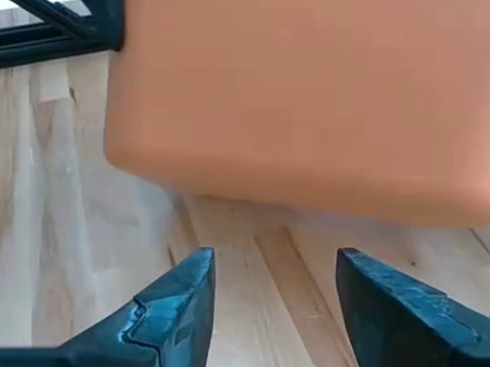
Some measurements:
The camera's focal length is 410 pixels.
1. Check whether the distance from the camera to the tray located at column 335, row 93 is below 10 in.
yep
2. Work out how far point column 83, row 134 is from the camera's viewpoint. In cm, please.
43.0 cm
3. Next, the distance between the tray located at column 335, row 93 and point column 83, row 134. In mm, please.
315 mm
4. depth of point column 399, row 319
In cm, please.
7.1 cm
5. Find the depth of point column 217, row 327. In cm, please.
28.4 cm
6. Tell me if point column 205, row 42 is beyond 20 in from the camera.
nope
